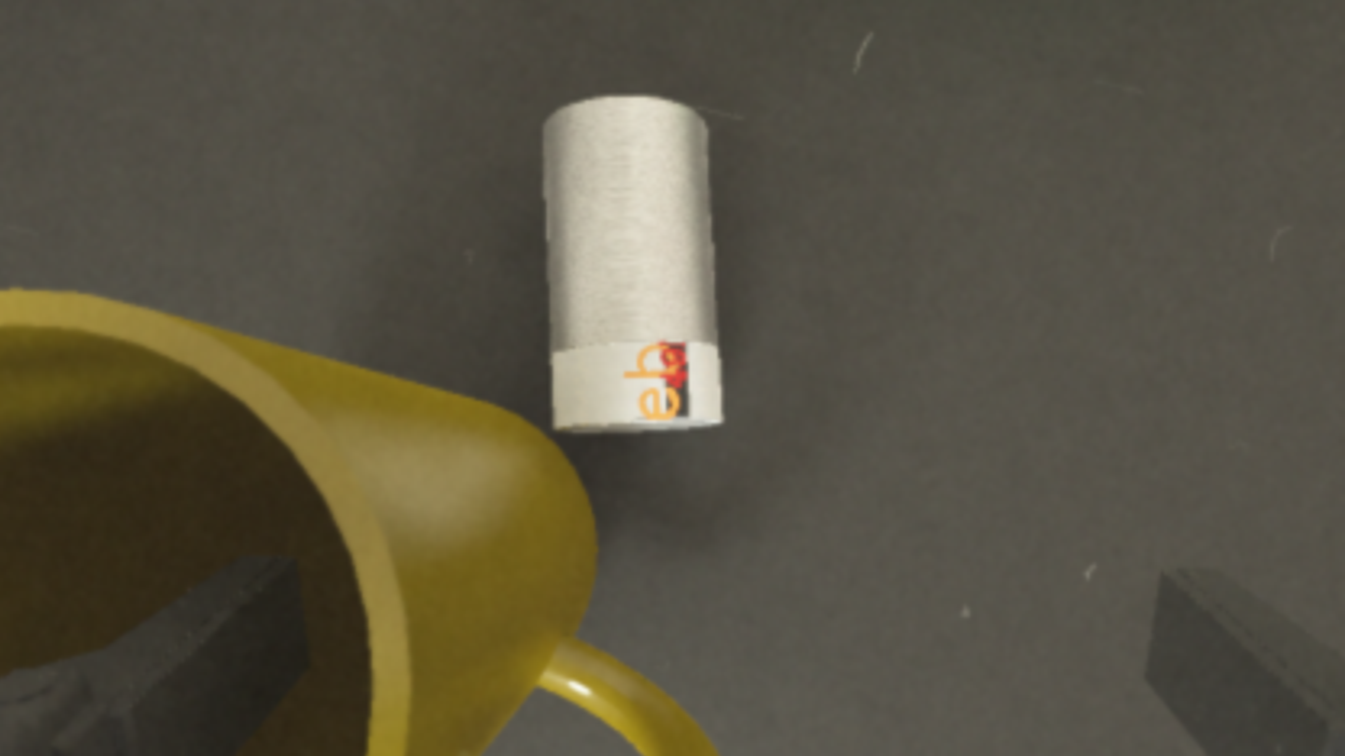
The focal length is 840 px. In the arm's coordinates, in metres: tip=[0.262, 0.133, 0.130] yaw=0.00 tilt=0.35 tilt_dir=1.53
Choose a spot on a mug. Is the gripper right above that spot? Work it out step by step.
Mug: pixel (130, 499)
Spot straight below the gripper: (719, 550)
Gap right in the picture ≈ -0.088 m
Gap up in the picture ≈ 0.013 m
Picture right, in the arm's axes = (cos(yaw), sin(yaw)) = (cos(0.00), sin(0.00)) = (1.000, 0.000)
Picture up, in the arm's axes = (-sin(yaw), cos(yaw)) = (0.000, 1.000)
Move = gap right × picture right + gap up × picture up = -0.088 × (1.000, 0.000) + 0.013 × (0.000, 1.000) = (-0.088, 0.013) m
New position = tip + move = (0.262, 0.133) + (-0.088, 0.013) = (0.174, 0.146) m
Length of the move = √((-0.088)² + 0.013²) = 0.089 m
Lined up (within 0.02 m)? 0.089 ≥ 0.02, so no
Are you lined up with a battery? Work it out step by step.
Battery: pixel (632, 266)
Spot straight below the gripper: (719, 550)
Gap right in the picture ≈ -0.017 m
Gap up in the picture ≈ 0.055 m
Picture right, in the arm's axes = (cos(yaw), sin(yaw)) = (cos(0.00), sin(0.00)) = (1.000, 0.000)
Picture up, in the arm's axes = (-sin(yaw), cos(yaw)) = (0.000, 1.000)
Move = gap right × picture right + gap up × picture up = -0.017 × (1.000, 0.000) + 0.055 × (0.000, 1.000) = (-0.017, 0.055) m
New position = tip + move = (0.262, 0.133) + (-0.017, 0.055) = (0.245, 0.188) m
Length of the move = √((-0.017)² + 0.055²) = 0.058 m
Lined up (within 0.02 m)? 0.058 ≥ 0.02, so no
